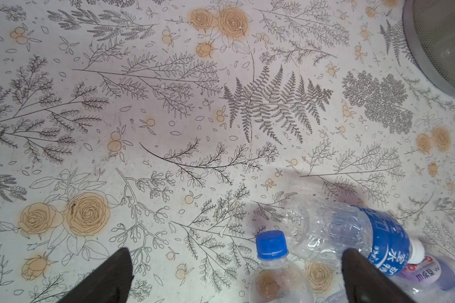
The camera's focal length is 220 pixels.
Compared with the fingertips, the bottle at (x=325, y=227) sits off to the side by 84 mm to the right.
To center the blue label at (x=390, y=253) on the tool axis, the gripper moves 147 mm to the right and 105 mm down.
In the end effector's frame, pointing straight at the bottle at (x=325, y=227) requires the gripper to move down.
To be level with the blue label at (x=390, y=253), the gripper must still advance 77 mm.
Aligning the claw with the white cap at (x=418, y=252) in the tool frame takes 198 mm to the right and 129 mm down.
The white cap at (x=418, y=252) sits 255 mm from the gripper's fingertips.
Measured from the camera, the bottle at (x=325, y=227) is 213 mm away.
